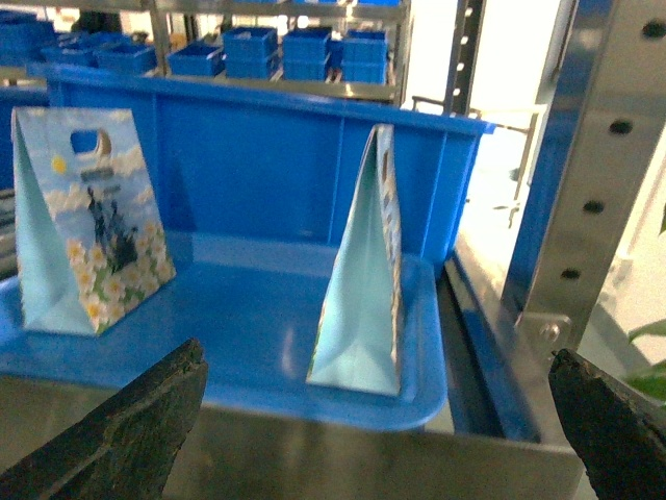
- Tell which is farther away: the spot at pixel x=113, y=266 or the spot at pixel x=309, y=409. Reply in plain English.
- I think the spot at pixel x=113, y=266.
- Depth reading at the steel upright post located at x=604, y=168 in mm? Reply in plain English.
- Looks like 253 millimeters.
